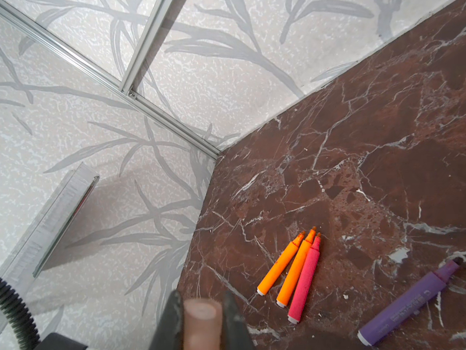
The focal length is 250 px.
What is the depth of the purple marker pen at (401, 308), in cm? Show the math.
Actual span ~ 12.3 cm
Edge pixels: (361, 342), (462, 258)
Span in pixels = sqrt((462 - 361)**2 + (342 - 258)**2) = 131 px
Distance from the camera = focal length * actual span / span in pixels = 250 * 12.3 / 131 = 23.5 cm
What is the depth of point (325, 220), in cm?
39.2
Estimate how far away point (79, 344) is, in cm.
13.0
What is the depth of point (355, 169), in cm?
39.1
